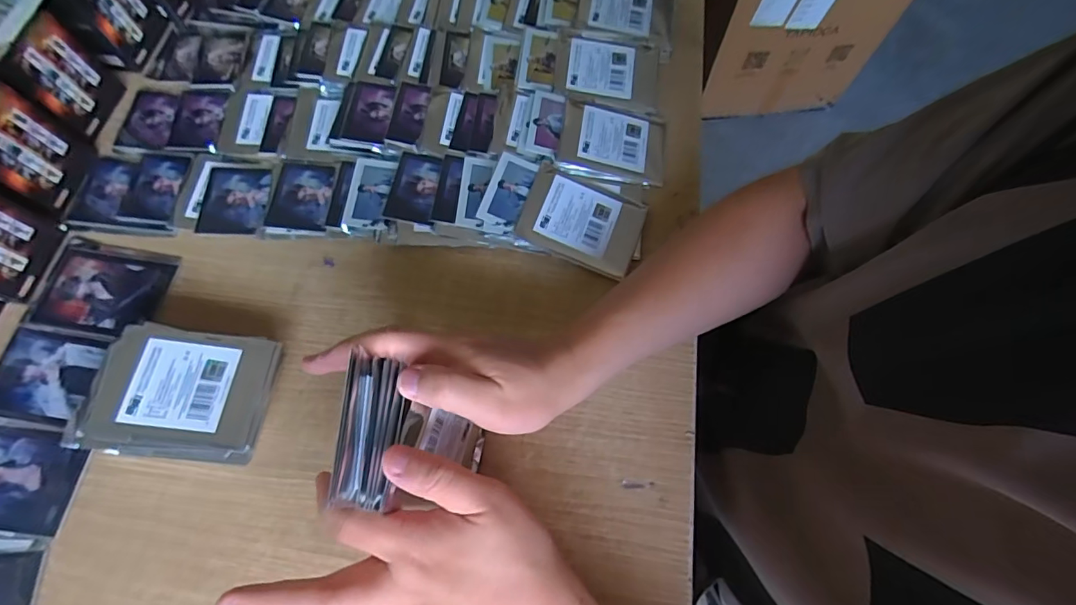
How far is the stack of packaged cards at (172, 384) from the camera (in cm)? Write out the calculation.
Endpoints: (92, 384), (268, 408)
True size ≈ 13.2 cm
Size in pixels = √((268 − 92)² + (408 − 384)²) = 178 px
Focal length ≈ 490 px
Depth = focal length × true size ÷ size in pixels = 490 × 13.2 ÷ 178 = 36.3 cm
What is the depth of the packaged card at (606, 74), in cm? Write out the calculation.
Endpoints: (555, 66), (658, 83)
True size ≈ 10.2 cm
Size in pixels = √((658 − 555)² + (83 − 66)²) = 104 px
Depth = focal length × true size ÷ size in pixels = 490 × 10.2 ÷ 104 = 48.1 cm
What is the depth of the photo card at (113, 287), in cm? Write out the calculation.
Endpoints: (27, 321), (180, 260)
True size ≈ 13.9 cm
Size in pixels = √((180 − 27)² + (321 − 260)²) = 165 px
Depth = focal length × true size ÷ size in pixels = 490 × 13.9 ÷ 165 = 41.3 cm
